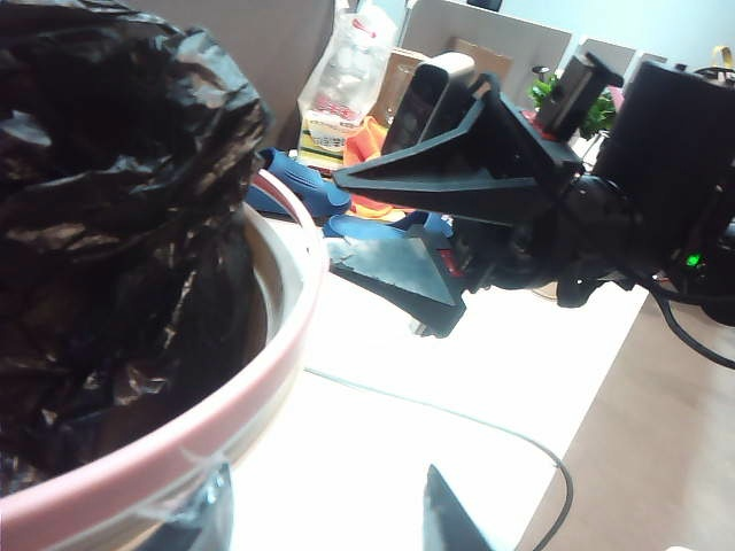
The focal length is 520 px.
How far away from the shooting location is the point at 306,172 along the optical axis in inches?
33.15

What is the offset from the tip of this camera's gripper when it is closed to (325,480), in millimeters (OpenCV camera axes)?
(-36, 140, 362)

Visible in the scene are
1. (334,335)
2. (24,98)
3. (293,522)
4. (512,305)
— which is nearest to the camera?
(24,98)

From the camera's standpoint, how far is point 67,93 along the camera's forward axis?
144 millimetres

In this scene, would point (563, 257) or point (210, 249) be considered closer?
point (210, 249)

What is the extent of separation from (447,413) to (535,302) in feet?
1.148

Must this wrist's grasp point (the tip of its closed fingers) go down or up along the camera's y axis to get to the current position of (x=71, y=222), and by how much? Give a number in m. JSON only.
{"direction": "up", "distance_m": 0.052}

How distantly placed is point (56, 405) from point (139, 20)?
111mm

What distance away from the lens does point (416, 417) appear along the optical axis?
0.554m

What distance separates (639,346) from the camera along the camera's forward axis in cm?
243.6

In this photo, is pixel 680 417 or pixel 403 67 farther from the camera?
pixel 680 417

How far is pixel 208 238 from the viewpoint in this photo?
165 millimetres

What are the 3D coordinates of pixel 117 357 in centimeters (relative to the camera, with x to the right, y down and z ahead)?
(-7.7, 2.4, 15.4)

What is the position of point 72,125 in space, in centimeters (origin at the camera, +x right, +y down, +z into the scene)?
(-8.5, -4.2, 14.6)

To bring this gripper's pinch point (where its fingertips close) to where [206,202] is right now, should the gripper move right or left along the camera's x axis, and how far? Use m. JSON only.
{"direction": "left", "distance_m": 0.042}

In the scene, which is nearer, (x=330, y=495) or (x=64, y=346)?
(x=64, y=346)

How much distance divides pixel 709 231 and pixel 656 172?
1.79 inches

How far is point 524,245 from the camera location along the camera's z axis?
0.249 metres

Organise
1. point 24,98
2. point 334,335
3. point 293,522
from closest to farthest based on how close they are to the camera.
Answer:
point 24,98, point 293,522, point 334,335

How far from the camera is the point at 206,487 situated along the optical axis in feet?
0.282

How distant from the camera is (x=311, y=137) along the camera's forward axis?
36.05 inches

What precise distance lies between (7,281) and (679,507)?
194.9cm

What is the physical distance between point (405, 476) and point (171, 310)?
0.379m

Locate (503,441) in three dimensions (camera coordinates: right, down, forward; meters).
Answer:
(0.135, 0.176, 0.560)

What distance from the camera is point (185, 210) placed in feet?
0.498

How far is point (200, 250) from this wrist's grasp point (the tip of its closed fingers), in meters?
0.095
